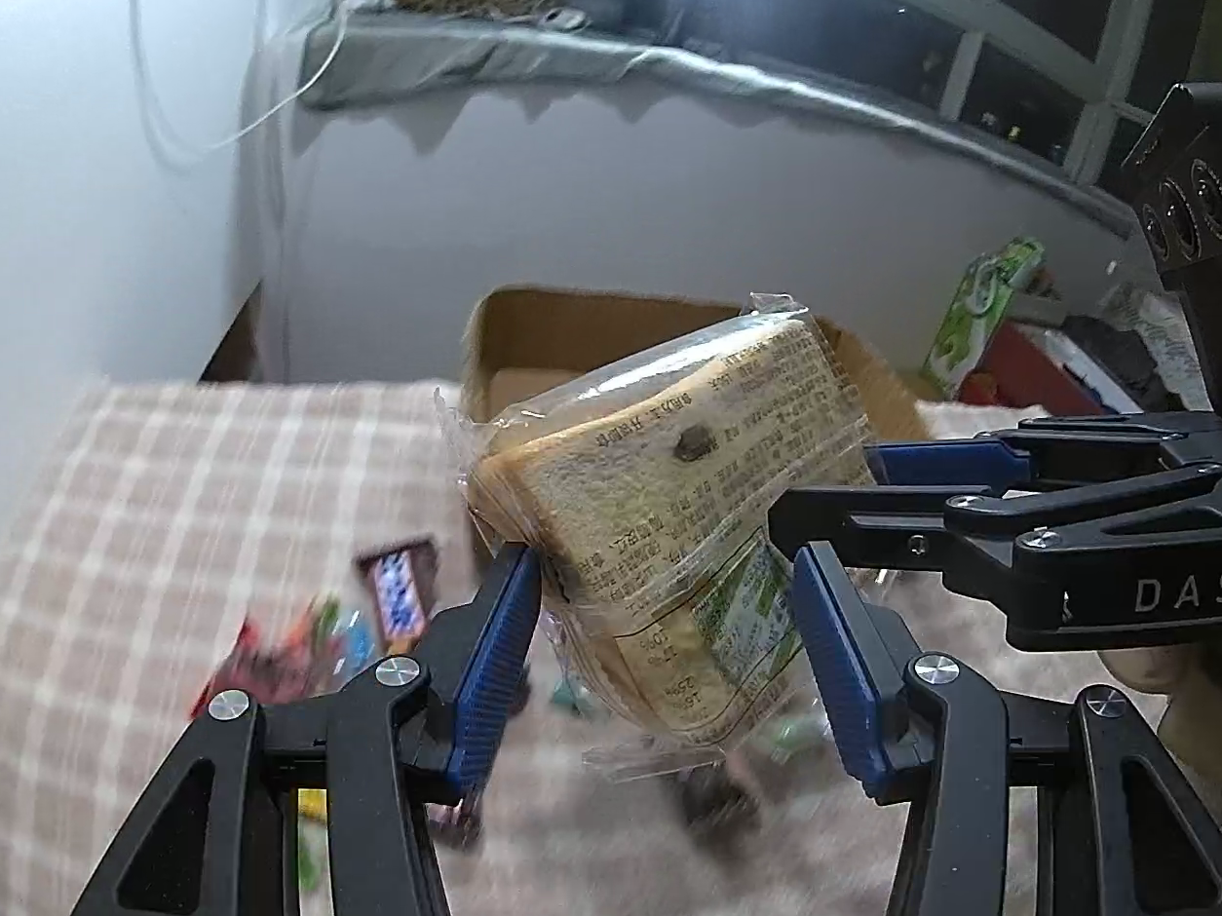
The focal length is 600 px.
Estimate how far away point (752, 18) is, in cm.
125.3
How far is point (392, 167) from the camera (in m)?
0.626
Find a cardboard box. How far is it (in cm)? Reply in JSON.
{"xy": [530, 339], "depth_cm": 37.2}
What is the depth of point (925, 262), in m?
0.906
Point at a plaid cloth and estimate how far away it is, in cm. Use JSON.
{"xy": [183, 511], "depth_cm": 23.4}
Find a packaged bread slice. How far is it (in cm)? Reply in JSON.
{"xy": [643, 502], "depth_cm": 12.2}
